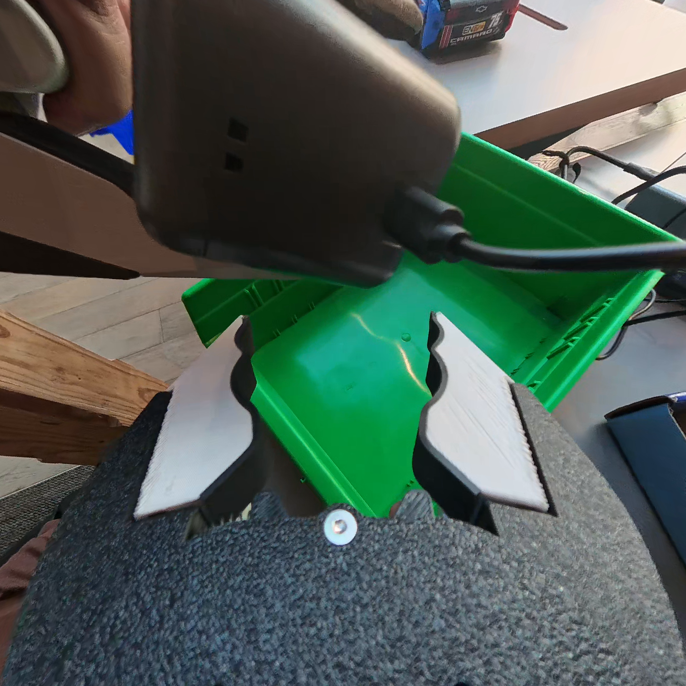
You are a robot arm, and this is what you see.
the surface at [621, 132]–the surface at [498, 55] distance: 8.0 inches
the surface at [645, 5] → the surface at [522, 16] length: 7.0 inches
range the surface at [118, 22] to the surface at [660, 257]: 6.0 inches
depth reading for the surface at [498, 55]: 14.9 inches
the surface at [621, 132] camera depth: 15.8 inches
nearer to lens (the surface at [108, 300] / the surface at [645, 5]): The surface at [645, 5]
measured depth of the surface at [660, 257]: 1.5 inches
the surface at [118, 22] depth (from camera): 3.5 inches
